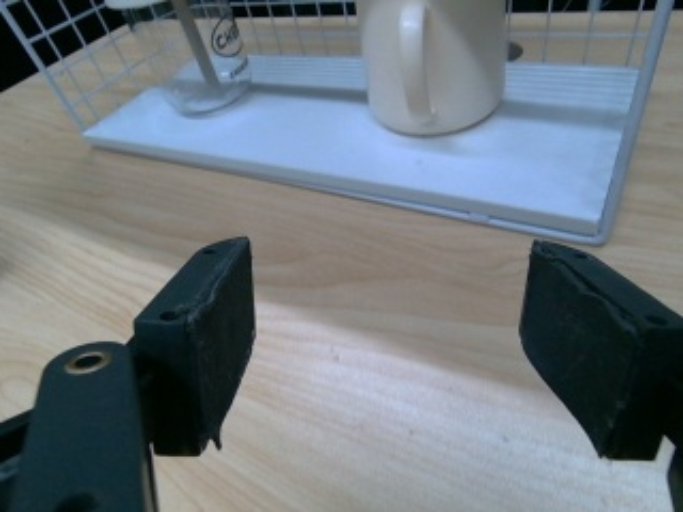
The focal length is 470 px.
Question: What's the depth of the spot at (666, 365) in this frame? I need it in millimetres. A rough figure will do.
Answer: About 67 mm.

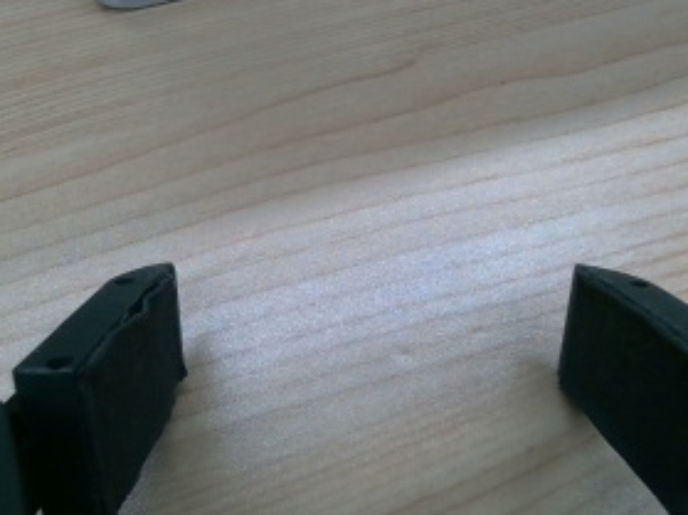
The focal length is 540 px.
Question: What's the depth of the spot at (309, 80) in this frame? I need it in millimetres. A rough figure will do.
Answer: About 145 mm.

